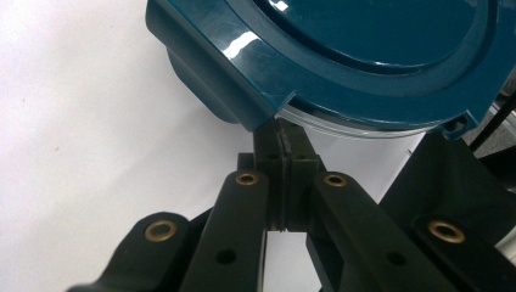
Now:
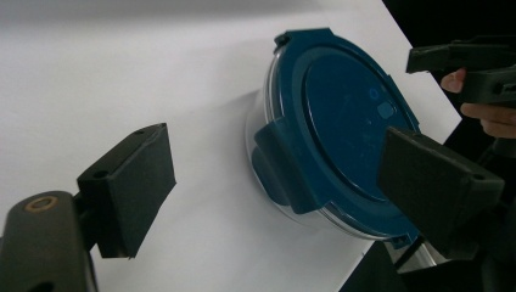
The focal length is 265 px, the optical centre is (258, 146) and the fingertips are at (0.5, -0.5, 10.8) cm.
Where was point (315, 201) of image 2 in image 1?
[266, 102]
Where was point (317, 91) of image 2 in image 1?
out of view
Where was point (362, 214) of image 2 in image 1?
[367, 103]
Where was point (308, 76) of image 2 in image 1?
out of view
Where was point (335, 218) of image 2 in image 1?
[316, 120]
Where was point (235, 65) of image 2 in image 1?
out of view
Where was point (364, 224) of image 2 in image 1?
[374, 118]
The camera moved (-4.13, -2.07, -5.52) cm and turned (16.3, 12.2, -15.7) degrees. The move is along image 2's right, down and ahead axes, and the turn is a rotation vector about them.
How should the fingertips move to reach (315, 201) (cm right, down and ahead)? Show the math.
Match in image 1: (266, 102)
Lens distortion: small
Corrected for the turn = (266, 102) rotated by (-16.3, -12.2, 15.7) degrees = (211, 173)
Disparity in x = 211 - 315 = -104 px
Pixels from centre = 211 - 258 = -47 px
Depth = (focal length · move right - pixels from centre · move ahead) / disparity = (265 · (-4.13) - (-47) · (-5.52)) / (-104) = (-1094.45 - 259.44) / (-104) = -1353.89 / (-104) = 13.0 cm
Right of the camera = (x - centre x) · depth / focal length = (315 - 258) · 13.0 / 265 = 2.8 cm
Down from the camera = (y - centre y) · depth / focal length = (201 - 146) · 13.0 / 265 = 2.7 cm
From the fingertips = (right, down, depth) - fingertips = (2.8, 2.7, 13.0) - (0.5, -0.5, 10.8) = (2.3, 3.2, 2.2) cm
Between the fingers? no
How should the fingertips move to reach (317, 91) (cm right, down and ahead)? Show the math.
Match in image 1: out of view, so can't triangulate
Depth by eye ≈ 16.1 cm
Right of the camera = (x - centre x) · depth / focal length = (317 - 258) · 16.1 / 265 = 3.6 cm
Down from the camera = (y - centre y) · depth / focal length = (91 - 146) · 16.1 / 265 = -3.3 cm
From the fingertips = (right, down, depth) - fingertips = (3.6, -3.3, 16.1) - (0.5, -0.5, 10.8) = (3.1, -2.8, 5.3) cm
Between the fingers? no
